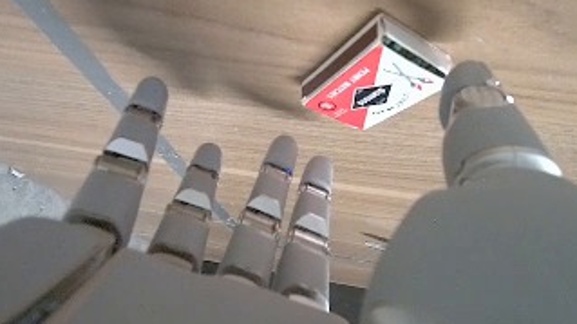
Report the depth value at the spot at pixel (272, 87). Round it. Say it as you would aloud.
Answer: Twenty centimetres
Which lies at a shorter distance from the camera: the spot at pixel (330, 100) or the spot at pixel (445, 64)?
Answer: The spot at pixel (445, 64)
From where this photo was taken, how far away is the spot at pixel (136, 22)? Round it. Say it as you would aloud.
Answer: Seventeen centimetres
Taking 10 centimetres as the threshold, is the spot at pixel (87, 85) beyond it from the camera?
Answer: Yes
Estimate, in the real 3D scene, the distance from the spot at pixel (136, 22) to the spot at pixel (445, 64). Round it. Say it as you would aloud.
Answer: Thirteen centimetres
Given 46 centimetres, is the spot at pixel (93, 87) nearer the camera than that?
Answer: Yes
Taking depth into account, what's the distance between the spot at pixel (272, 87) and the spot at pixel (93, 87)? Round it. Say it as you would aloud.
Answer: Eleven centimetres
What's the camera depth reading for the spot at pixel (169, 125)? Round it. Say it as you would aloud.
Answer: Twenty-six centimetres
